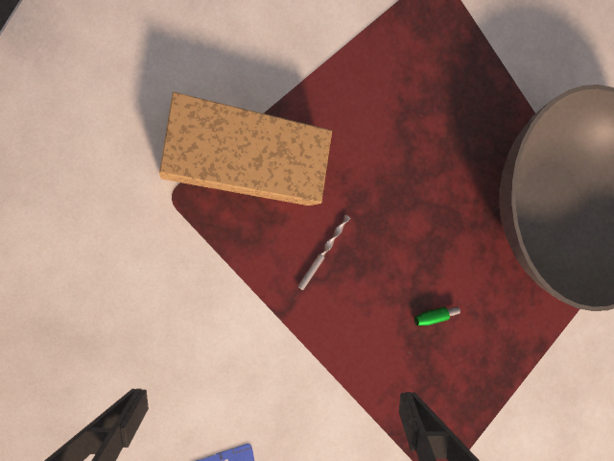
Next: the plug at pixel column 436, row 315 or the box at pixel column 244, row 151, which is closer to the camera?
The box
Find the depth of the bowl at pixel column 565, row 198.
12.5 inches
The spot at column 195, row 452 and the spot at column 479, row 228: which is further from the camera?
The spot at column 479, row 228
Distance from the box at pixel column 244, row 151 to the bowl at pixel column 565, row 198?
10.0 inches
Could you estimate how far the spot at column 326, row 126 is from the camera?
10.3 inches
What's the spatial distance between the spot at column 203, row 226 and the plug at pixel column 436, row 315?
6.5 inches
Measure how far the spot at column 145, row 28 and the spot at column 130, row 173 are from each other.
3.2 inches
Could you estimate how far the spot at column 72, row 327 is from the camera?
8.7 inches
